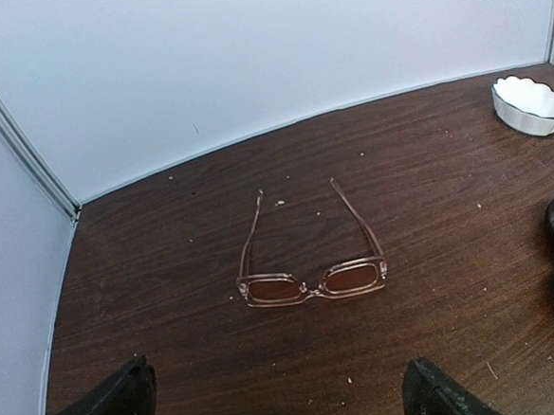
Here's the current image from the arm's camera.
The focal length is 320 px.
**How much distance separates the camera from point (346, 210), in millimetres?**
Approximately 379mm.

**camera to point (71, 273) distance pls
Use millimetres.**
Approximately 421mm.

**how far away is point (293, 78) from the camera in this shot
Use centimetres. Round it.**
Approximately 51cm.

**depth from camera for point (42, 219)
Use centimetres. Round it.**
Approximately 48cm.

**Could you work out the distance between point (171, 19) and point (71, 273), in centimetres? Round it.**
Approximately 42cm.

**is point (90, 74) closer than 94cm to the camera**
Yep.

